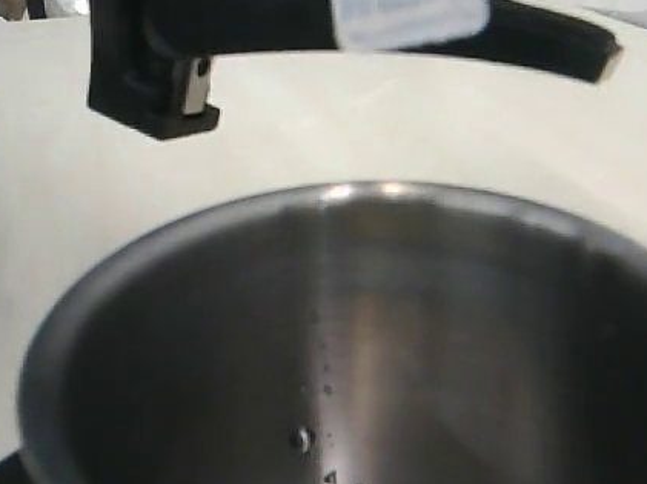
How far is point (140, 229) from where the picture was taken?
Approx. 26.8cm

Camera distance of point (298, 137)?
Approx. 34.2cm

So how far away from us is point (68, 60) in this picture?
Approx. 44.6cm

